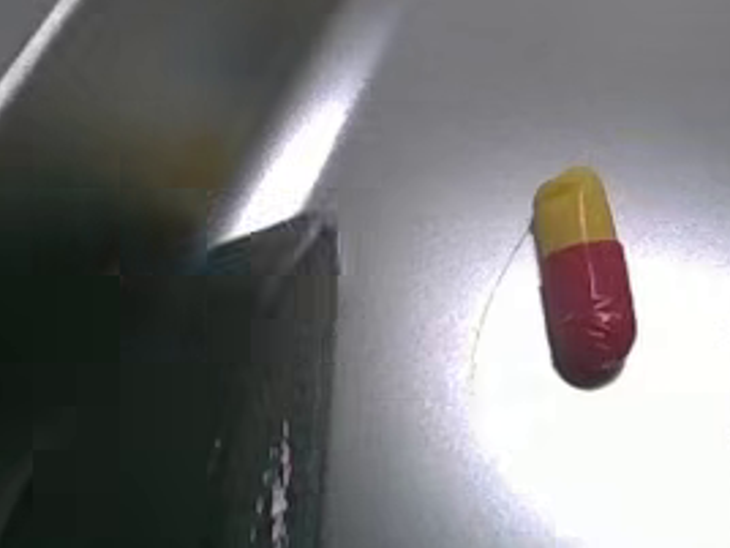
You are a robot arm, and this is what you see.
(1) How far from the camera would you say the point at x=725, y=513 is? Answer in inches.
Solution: 3.6
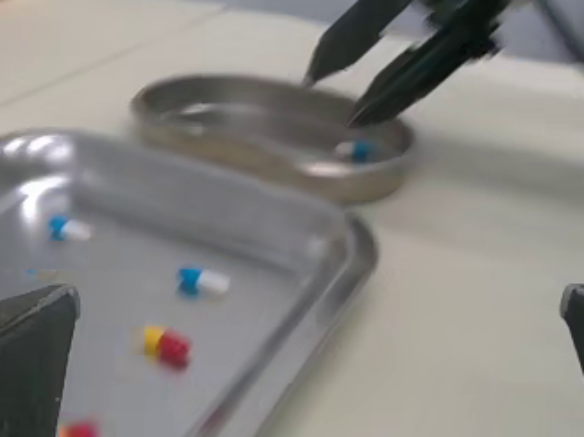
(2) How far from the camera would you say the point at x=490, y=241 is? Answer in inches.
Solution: 13.9
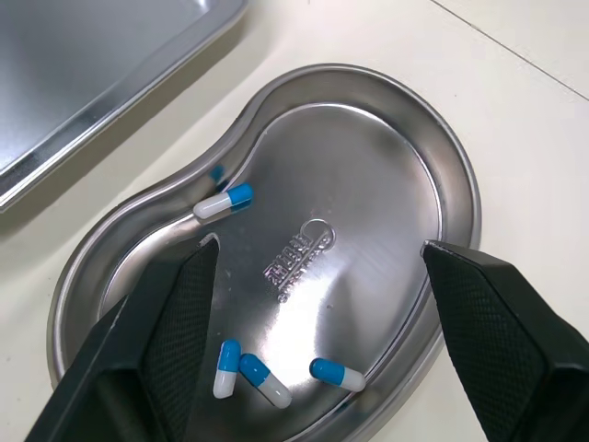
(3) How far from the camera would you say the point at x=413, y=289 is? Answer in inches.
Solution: 6.2
